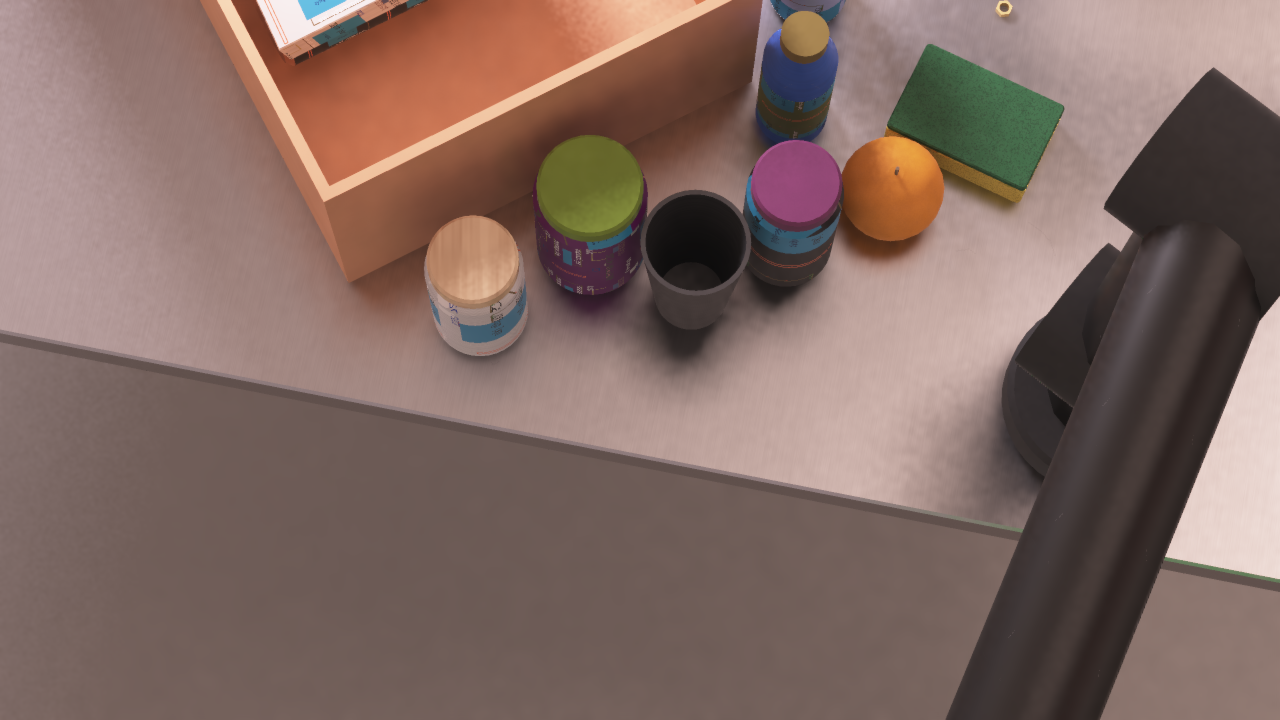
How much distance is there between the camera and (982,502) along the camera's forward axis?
1862 mm

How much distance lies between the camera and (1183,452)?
1.465 meters

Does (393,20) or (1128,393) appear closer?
(1128,393)

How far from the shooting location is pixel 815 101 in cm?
184.8

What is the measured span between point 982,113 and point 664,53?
23.4cm

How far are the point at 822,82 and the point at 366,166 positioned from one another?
31.2 cm

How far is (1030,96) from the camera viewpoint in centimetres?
190.1

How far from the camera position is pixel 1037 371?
5.750 feet

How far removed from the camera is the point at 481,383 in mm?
1880

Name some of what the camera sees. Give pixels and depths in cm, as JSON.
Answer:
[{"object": "jar", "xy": [476, 285], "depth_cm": 177.1}]

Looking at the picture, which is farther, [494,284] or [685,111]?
[685,111]

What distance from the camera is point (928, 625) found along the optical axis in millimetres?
2667

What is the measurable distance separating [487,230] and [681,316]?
149 mm

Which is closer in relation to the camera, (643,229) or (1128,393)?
(1128,393)

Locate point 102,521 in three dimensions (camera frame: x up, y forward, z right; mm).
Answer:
(-149, 2685, -497)

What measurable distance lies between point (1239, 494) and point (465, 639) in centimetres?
97.8

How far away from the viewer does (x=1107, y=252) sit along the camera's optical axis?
68.68 inches

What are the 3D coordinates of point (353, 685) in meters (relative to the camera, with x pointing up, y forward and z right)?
(-0.297, 2.647, -0.261)
